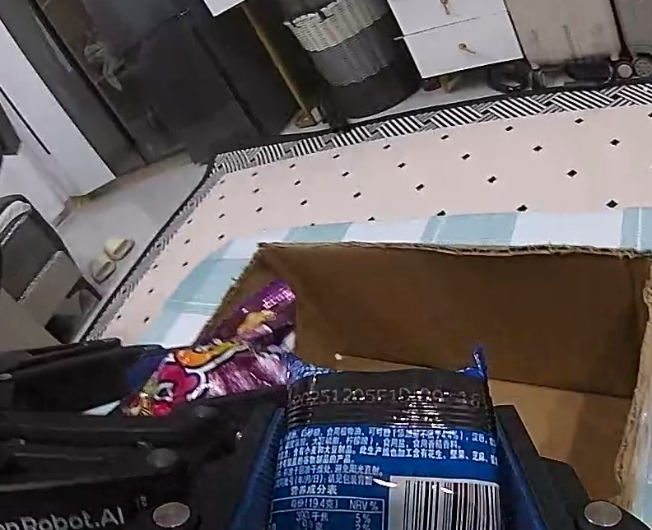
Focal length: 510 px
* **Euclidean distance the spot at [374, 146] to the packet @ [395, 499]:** 1.73 meters
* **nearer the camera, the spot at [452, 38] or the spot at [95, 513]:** The spot at [95, 513]
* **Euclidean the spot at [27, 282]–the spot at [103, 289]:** 0.40 meters
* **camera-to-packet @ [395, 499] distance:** 0.09 meters
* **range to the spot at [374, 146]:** 1.75 meters
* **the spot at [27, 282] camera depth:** 1.84 meters
